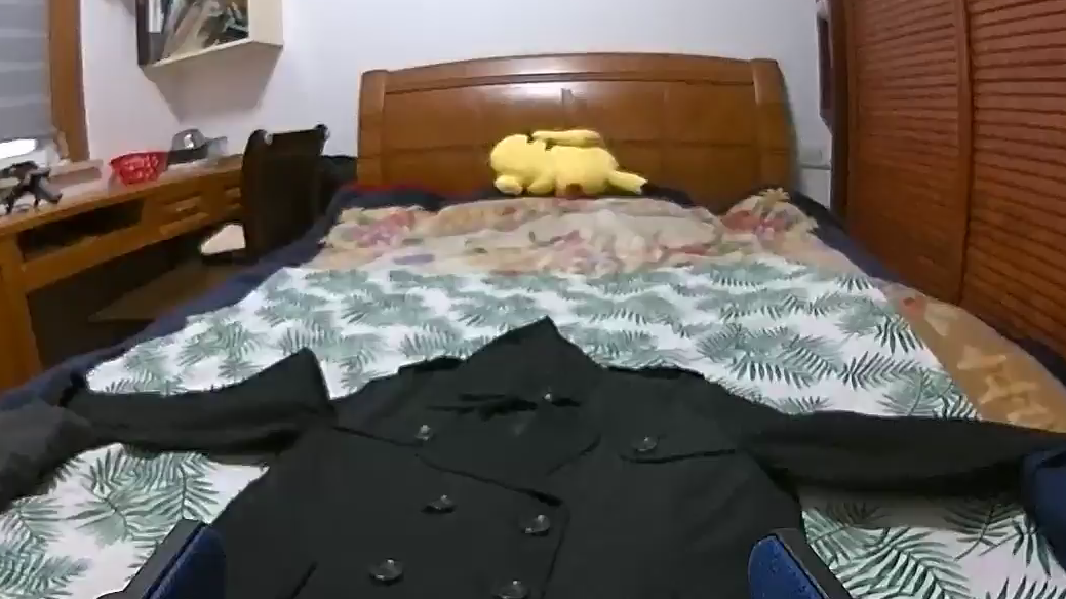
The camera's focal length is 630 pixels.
Give an estimate of the overall length of the yellow plush toy located at (x=564, y=163). A rough figure will do.
Answer: 38 cm
How much distance separates the camera from the yellow plush toy located at (x=564, y=163)? A rough figure will do.
Answer: 182 cm
Work out how far the wooden headboard located at (x=707, y=126) is from the camera's viewpoint. A rough figure will do.
Answer: 188 cm
So how far away from us is the leaf-print bedspread located at (x=798, y=338) in this picture? A rough figure will do.
Answer: 77 cm
How far are the leaf-print bedspread located at (x=798, y=338) and the wooden headboard located at (x=707, y=126) from each other? A rough figure will do.
Answer: 135 cm
